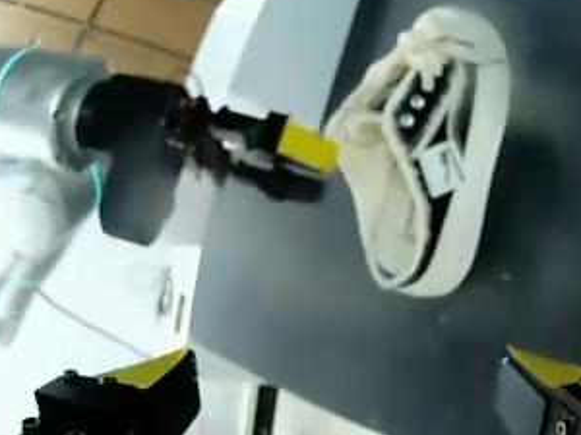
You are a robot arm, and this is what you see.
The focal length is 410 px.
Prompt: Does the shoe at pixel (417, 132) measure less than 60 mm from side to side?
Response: Nope.

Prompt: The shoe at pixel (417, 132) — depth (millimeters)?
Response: 280

